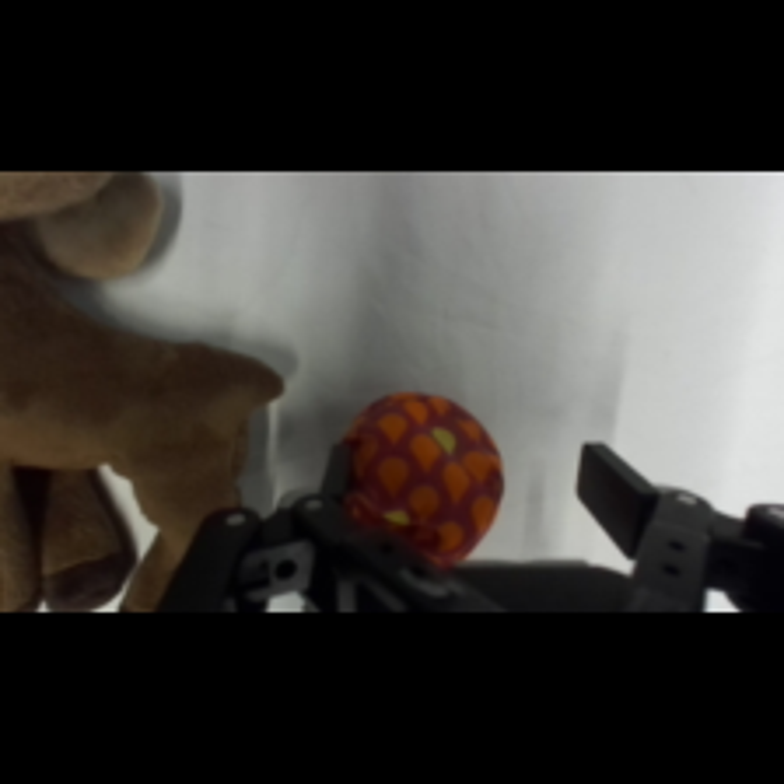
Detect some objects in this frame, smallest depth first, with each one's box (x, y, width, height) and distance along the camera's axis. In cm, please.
1. brown plush toy: [0, 172, 284, 440]; 12.1 cm
2. orange patterned ball: [346, 392, 158, 175]; 13.8 cm

